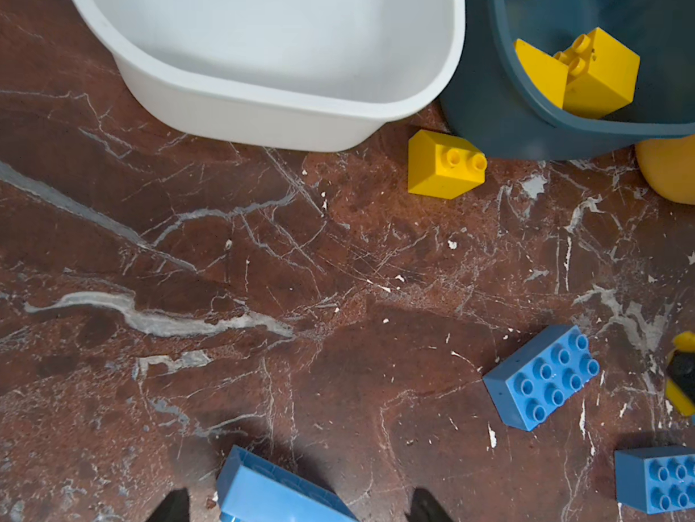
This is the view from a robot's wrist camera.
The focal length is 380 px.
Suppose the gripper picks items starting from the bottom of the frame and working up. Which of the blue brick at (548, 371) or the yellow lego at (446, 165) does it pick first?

The blue brick

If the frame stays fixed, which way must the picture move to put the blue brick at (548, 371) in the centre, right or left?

Left

